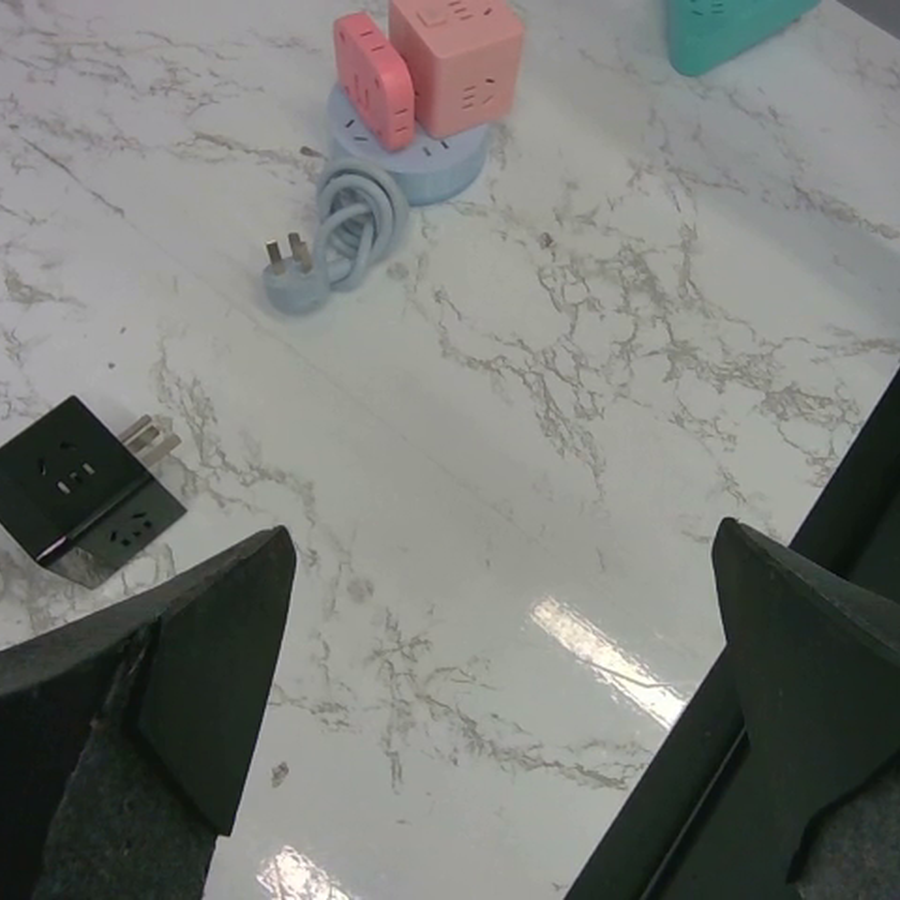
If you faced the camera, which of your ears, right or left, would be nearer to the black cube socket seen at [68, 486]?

right

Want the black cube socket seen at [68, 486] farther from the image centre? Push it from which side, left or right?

right

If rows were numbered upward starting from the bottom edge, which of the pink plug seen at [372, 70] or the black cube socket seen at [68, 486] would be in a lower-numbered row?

the black cube socket

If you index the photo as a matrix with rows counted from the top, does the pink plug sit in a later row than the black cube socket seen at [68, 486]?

no

